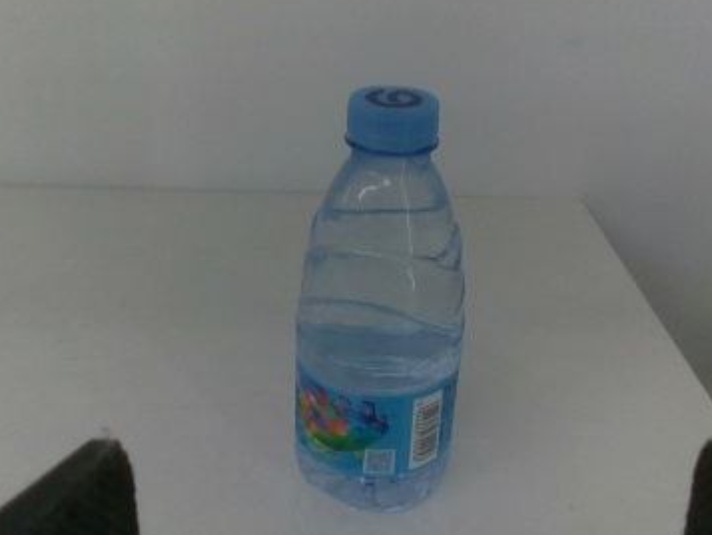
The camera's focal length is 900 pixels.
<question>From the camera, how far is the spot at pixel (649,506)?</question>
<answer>About 14.9 inches from the camera.</answer>
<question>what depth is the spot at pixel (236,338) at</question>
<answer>It's 18.8 inches away.</answer>
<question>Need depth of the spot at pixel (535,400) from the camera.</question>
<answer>17.4 inches, roughly.</answer>
